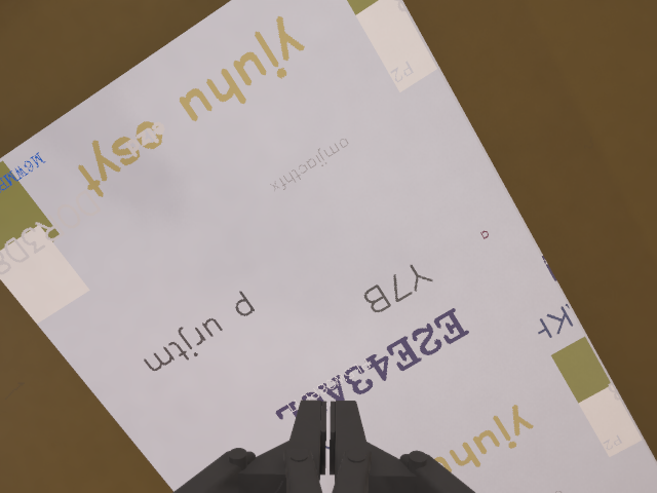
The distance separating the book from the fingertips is 6.0cm.
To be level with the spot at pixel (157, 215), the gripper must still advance 4.7cm.
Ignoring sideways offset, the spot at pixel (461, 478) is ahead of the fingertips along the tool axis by 4.7cm.
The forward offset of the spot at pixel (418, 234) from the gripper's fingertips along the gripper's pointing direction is 5.0cm.
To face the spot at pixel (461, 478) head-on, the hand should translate 5.3cm to the right and 5.7cm down.
